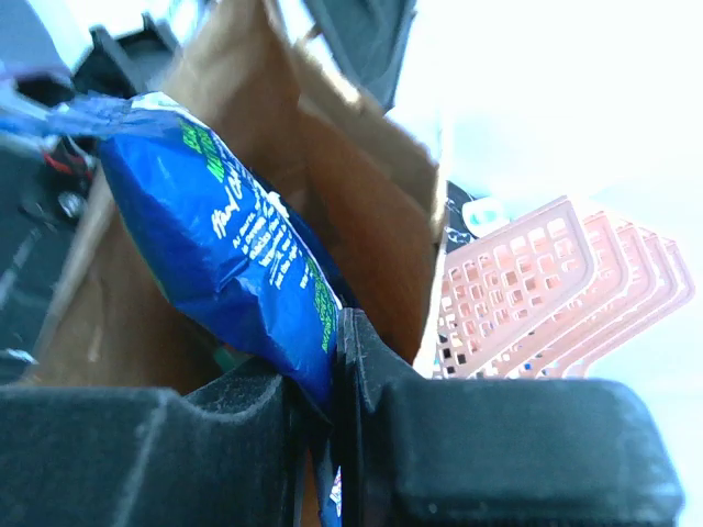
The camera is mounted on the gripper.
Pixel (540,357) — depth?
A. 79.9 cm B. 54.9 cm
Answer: B.
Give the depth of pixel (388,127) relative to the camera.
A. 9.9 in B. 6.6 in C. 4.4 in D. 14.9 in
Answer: B.
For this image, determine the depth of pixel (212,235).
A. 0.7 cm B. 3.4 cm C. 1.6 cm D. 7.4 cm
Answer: D.
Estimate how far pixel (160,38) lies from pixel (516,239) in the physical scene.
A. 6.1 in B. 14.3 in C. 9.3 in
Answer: B.
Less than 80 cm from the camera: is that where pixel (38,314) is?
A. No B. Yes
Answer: B.
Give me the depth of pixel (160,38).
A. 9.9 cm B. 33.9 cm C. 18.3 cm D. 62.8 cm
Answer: B.
